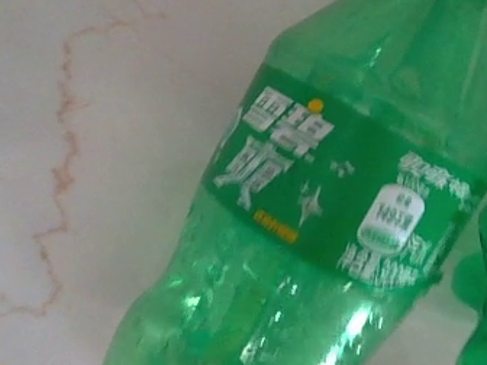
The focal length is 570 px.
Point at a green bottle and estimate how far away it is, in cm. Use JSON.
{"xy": [357, 158], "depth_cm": 11.1}
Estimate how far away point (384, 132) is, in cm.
11.1
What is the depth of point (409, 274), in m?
0.12
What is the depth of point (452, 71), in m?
0.12
